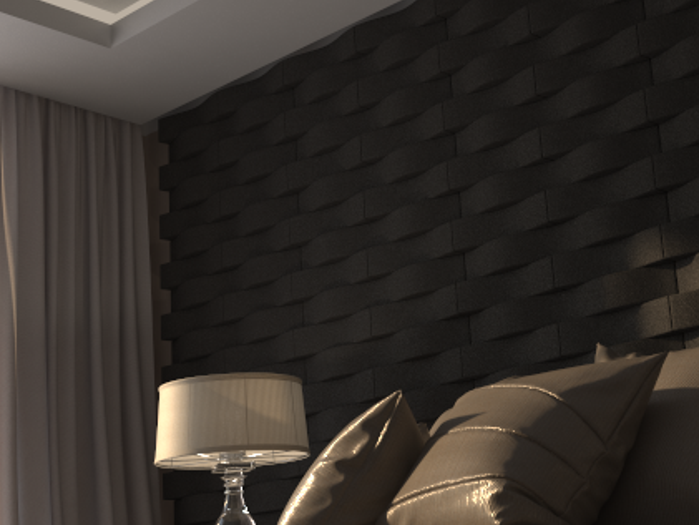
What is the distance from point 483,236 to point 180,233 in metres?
1.65

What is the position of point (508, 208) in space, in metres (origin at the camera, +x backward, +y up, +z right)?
(-4.46, 0.17, 0.49)

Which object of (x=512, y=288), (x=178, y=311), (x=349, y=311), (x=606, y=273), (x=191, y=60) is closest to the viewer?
(x=606, y=273)

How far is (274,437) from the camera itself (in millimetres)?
4356

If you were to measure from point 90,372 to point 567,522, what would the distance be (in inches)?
118

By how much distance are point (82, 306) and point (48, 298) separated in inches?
8.0

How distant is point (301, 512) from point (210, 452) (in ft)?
3.62

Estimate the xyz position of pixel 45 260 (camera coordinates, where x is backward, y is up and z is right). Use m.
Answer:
(-5.55, 0.02, -1.12)

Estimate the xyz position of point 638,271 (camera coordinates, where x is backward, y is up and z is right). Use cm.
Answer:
(-403, -3, 80)

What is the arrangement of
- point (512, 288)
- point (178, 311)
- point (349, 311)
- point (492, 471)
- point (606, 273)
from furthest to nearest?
1. point (178, 311)
2. point (349, 311)
3. point (512, 288)
4. point (606, 273)
5. point (492, 471)

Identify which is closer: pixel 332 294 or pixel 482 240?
pixel 482 240

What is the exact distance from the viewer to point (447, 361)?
179 inches

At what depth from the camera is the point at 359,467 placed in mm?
3230

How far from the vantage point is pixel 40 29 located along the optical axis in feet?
16.4

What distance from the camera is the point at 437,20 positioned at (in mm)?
4800

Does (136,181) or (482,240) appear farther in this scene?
(136,181)

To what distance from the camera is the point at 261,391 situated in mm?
4379

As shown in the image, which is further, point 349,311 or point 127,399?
point 127,399

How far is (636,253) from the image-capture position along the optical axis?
4.04 meters

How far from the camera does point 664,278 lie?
3.98 metres

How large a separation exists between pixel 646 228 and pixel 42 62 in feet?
7.82

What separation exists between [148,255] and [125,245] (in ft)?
0.35

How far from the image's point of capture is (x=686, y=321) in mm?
3873
